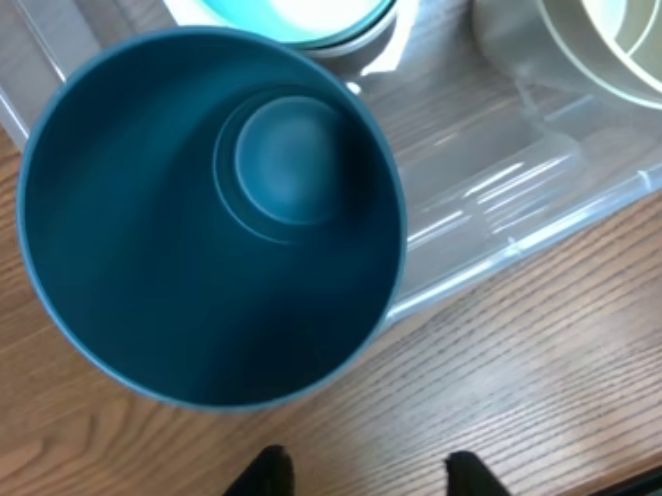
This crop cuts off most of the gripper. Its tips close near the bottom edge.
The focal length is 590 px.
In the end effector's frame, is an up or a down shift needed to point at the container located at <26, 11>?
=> up
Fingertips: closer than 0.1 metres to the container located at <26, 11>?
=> no
